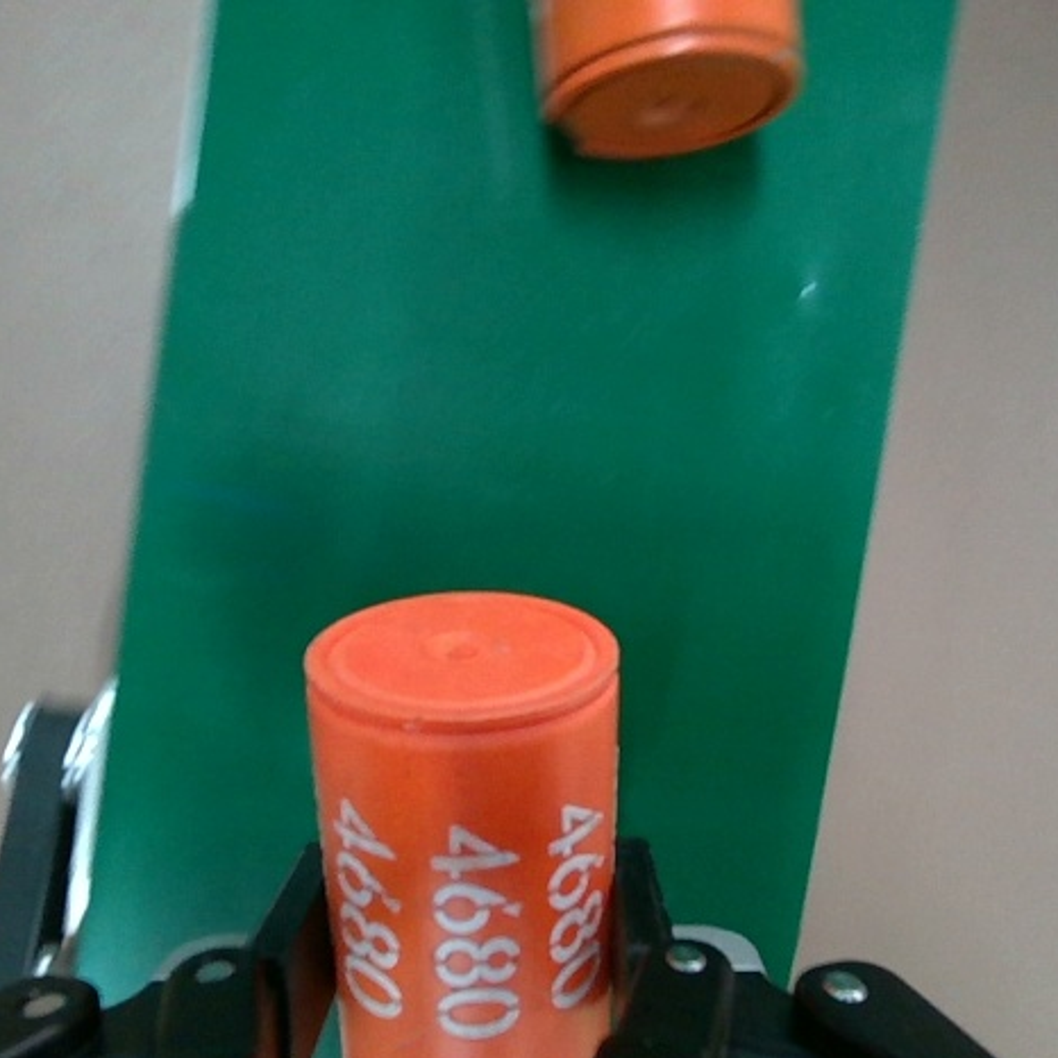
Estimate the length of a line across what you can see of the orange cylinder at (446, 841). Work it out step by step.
Physical size ~ 4.2 cm
Opposite edges: (320, 844), (617, 839)
Size in pixels = sqrt((617 - 320)**2 + (844 - 839)**2) = 297 px
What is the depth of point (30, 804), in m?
0.195
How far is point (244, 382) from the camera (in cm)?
16.7
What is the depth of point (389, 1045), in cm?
12.5
